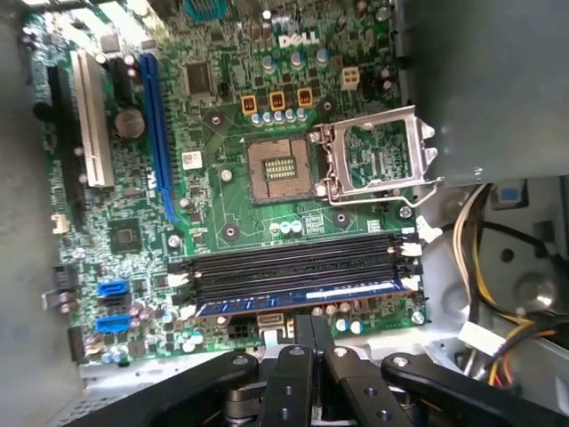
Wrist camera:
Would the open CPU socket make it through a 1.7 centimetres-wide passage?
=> no
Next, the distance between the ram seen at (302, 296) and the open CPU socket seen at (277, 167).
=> Best guess: 8.6 centimetres.
